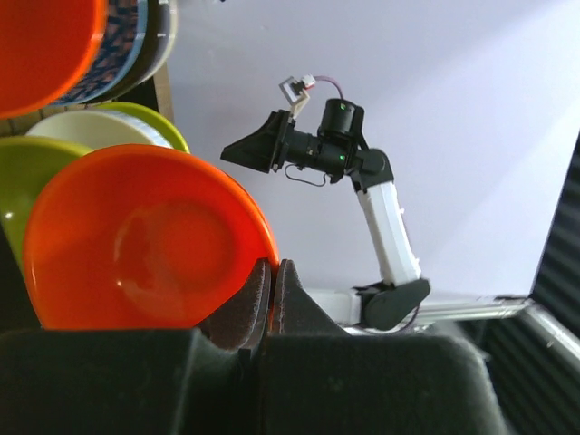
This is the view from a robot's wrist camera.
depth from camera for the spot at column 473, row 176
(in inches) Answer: Roughly 35.1 inches.
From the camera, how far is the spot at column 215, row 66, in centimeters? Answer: I'd say 76.0 centimeters.
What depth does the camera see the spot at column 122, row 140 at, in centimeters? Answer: That's 24.2 centimeters.
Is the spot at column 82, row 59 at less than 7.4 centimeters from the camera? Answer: Nope.
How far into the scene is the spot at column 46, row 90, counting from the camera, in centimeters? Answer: Looks like 15.3 centimeters.
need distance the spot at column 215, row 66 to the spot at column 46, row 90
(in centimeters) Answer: roughly 67.0 centimeters
